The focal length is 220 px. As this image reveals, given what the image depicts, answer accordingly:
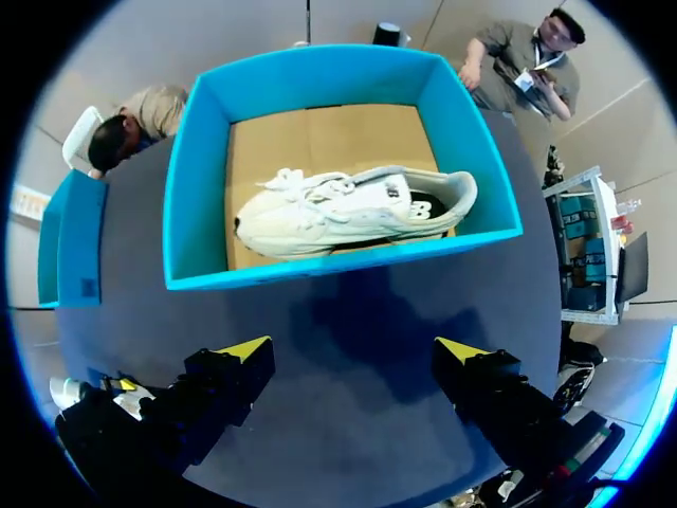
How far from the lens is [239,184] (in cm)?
30.1

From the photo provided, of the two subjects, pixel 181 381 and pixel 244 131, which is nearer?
pixel 181 381

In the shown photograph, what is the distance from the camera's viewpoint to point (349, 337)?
0.303 meters

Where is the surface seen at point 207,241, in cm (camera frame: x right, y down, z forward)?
(-18.5, -2.3, 23.9)

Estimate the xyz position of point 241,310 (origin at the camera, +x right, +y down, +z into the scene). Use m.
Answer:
(-0.163, 0.073, 0.290)

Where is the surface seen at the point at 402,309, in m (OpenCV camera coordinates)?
(0.071, 0.072, 0.314)

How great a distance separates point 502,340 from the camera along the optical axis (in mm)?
328

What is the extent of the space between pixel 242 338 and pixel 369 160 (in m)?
0.335

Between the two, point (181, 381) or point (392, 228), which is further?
point (392, 228)

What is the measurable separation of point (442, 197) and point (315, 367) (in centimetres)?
29.7

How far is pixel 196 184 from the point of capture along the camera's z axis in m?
0.213

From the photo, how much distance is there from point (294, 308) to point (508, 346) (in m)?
0.392

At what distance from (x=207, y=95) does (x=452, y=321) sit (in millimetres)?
518

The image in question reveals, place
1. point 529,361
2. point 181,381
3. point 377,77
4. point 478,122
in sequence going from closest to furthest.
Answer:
1. point 181,381
2. point 478,122
3. point 377,77
4. point 529,361

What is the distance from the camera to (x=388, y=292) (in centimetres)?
31.4

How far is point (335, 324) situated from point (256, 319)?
0.378ft

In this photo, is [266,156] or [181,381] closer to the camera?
[181,381]

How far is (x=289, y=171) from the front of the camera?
24.0cm

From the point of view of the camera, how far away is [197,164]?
212 mm

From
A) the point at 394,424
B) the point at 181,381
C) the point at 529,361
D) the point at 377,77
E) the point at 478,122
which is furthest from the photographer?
the point at 529,361

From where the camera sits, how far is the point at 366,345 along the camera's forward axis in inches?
11.96

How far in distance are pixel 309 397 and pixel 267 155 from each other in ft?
1.258

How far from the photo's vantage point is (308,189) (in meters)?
0.226
